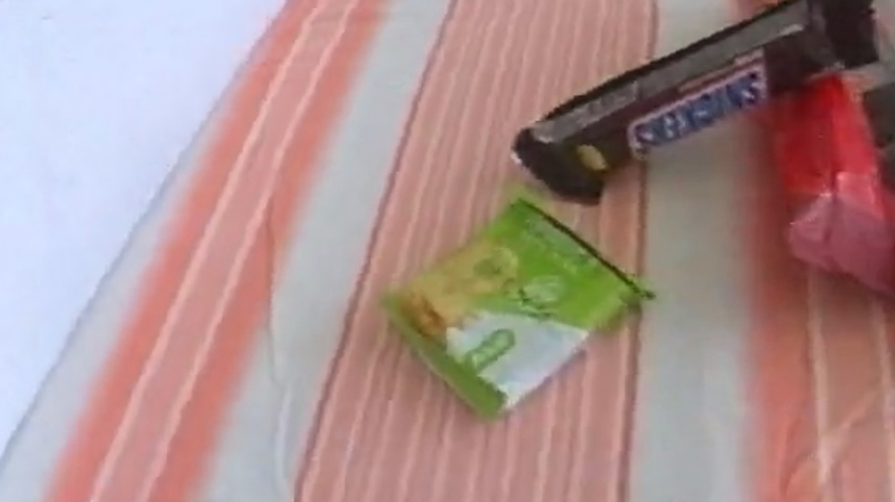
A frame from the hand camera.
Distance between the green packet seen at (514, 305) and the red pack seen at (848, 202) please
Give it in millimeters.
92 mm
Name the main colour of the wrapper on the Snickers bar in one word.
Brown
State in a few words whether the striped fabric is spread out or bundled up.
Spread out
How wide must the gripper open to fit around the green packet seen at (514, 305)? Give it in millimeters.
54 mm
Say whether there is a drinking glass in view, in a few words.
No, there isn't one.
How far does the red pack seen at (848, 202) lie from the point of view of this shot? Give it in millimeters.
239 mm
